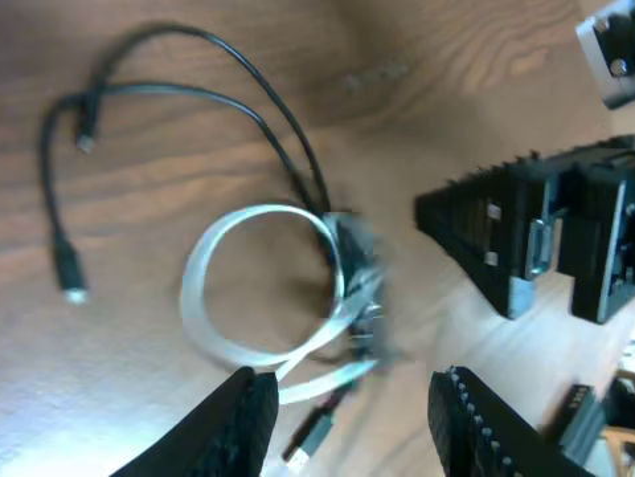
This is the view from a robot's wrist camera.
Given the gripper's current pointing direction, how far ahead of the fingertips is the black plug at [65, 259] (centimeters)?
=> Approximately 12 cm
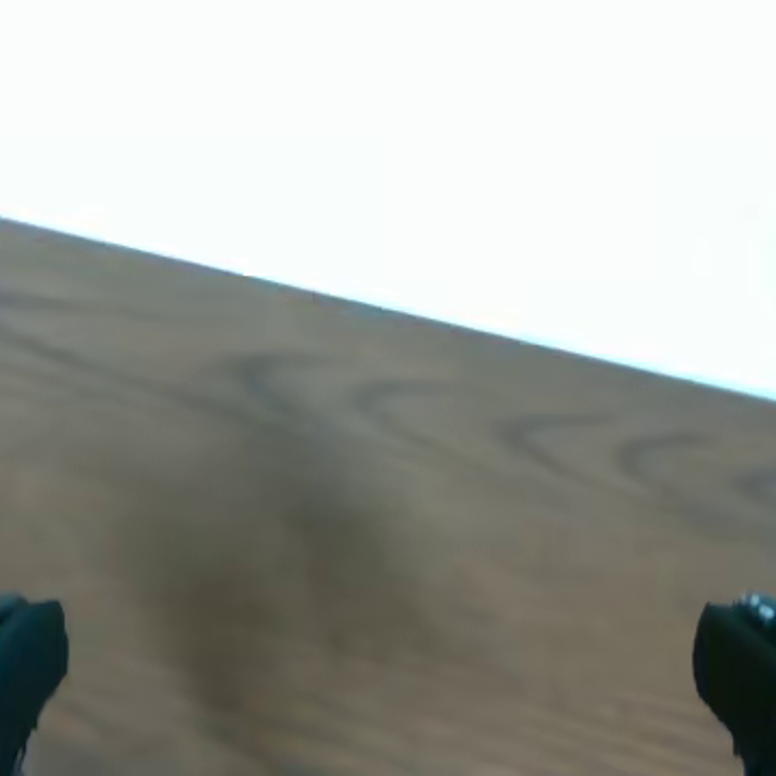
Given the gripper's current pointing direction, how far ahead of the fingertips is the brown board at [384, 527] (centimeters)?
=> Approximately 29 cm
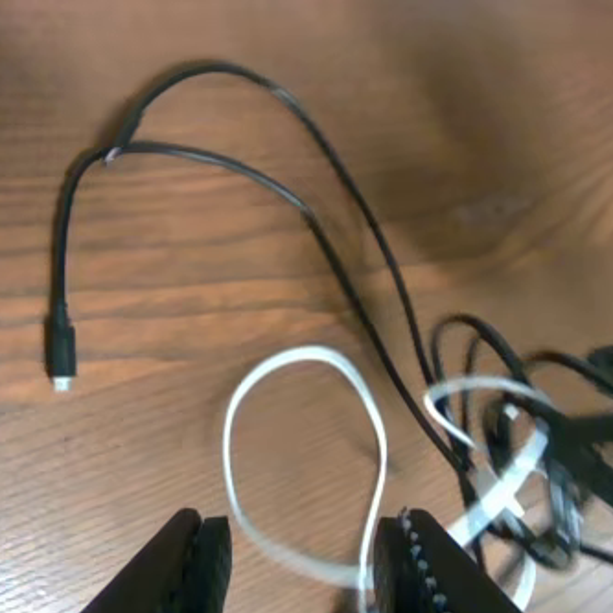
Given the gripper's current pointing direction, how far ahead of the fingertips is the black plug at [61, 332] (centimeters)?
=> Approximately 15 cm
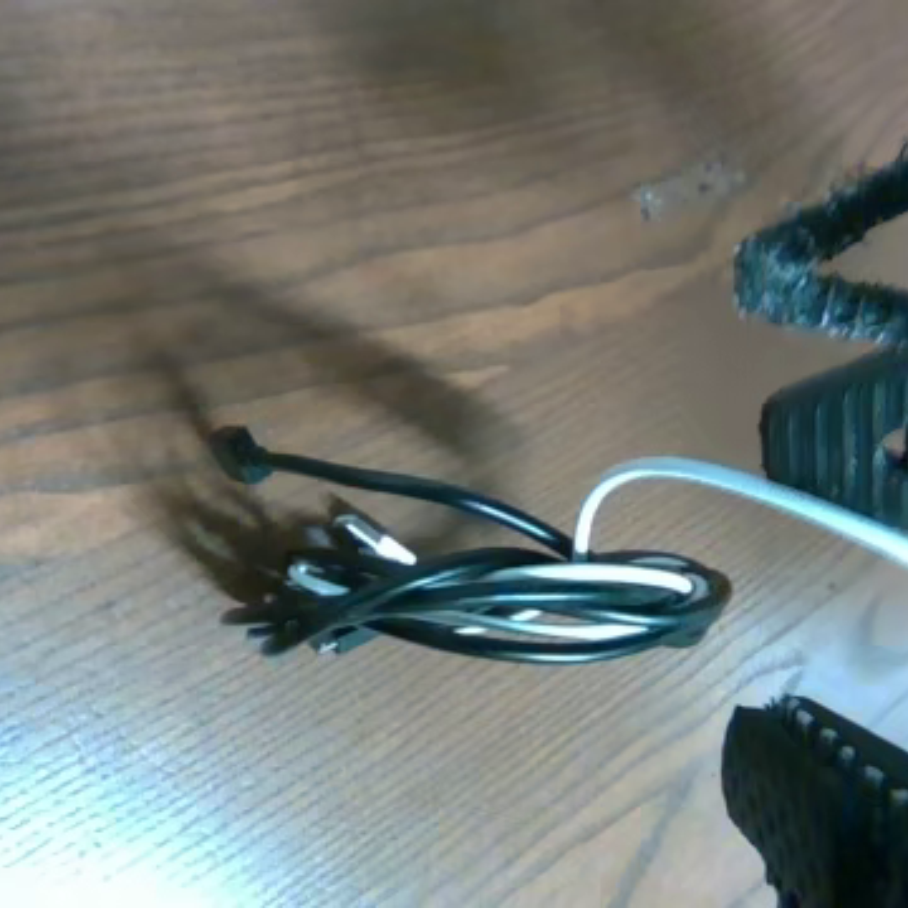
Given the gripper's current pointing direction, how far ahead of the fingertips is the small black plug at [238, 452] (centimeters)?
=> Approximately 15 cm
